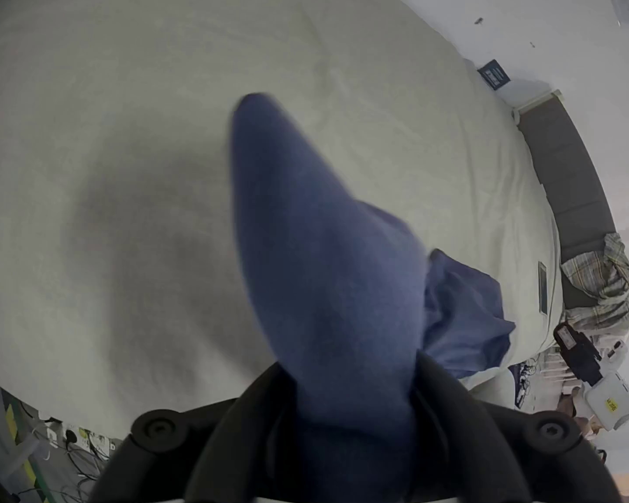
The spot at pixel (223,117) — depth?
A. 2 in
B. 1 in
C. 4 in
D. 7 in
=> D
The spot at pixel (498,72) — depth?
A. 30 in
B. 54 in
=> A
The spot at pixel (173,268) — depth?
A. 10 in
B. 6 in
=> B
